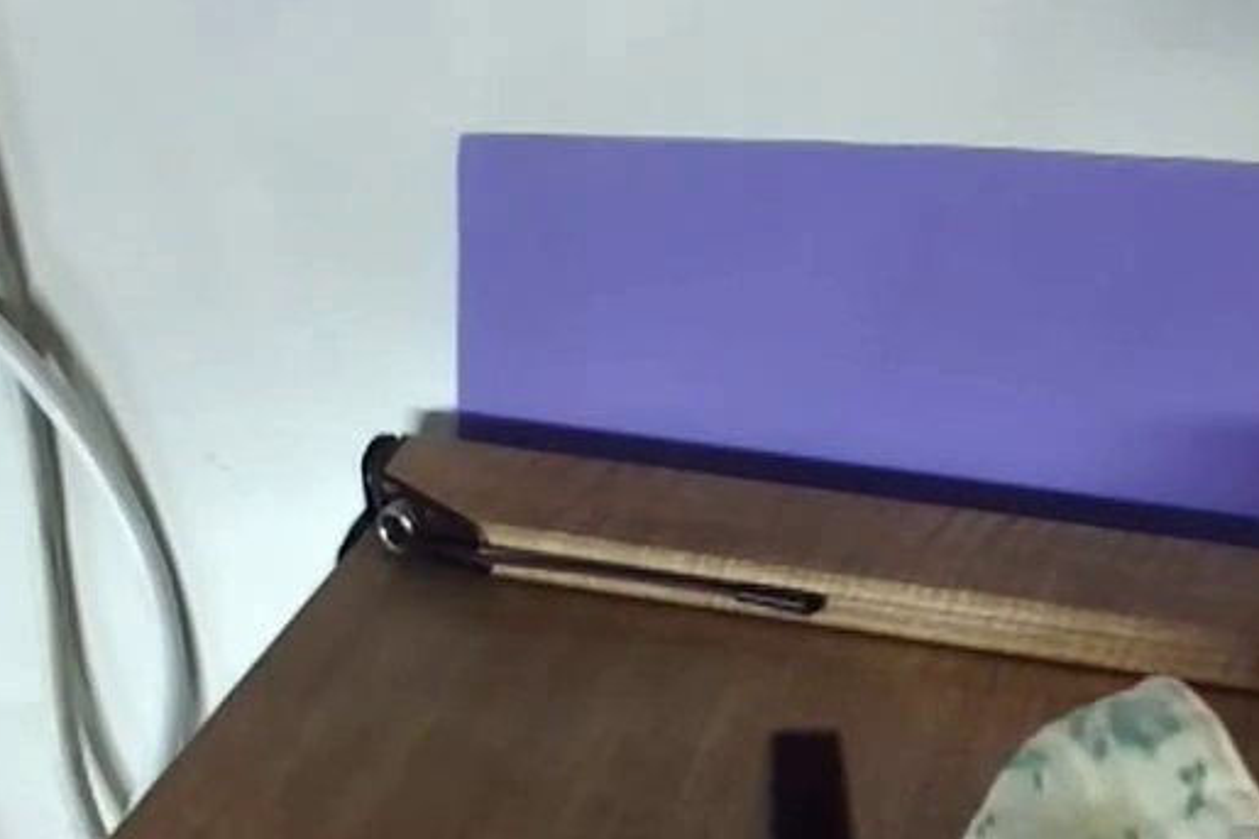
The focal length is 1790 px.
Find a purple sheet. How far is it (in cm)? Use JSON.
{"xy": [1184, 333], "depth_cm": 42.6}
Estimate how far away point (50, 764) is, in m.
0.535
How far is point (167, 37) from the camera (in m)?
0.470
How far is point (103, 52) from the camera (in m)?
0.475
